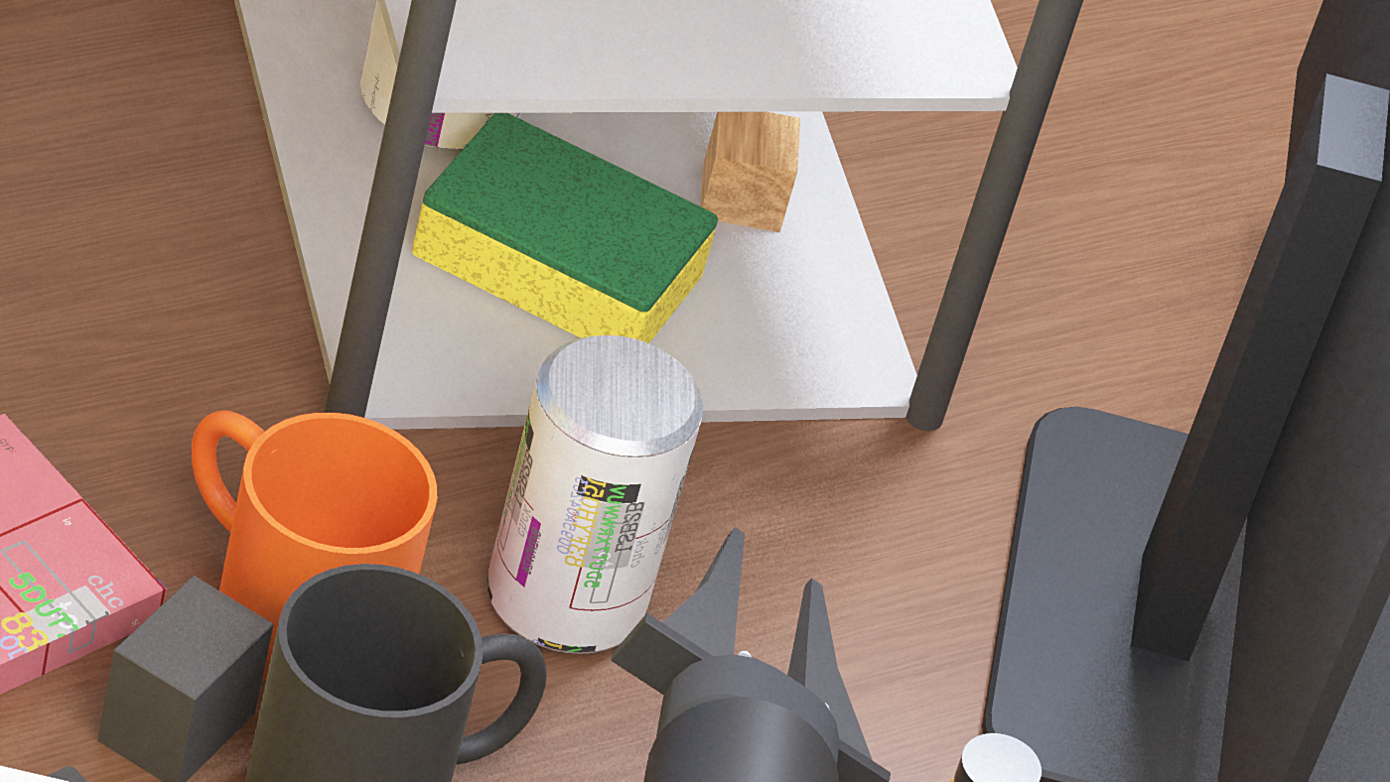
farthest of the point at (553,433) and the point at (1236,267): The point at (1236,267).
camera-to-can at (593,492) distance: 1.93 metres.
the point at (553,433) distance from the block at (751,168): 0.28 metres.
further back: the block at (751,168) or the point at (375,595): The block at (751,168).
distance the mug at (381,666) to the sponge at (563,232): 0.27 metres.
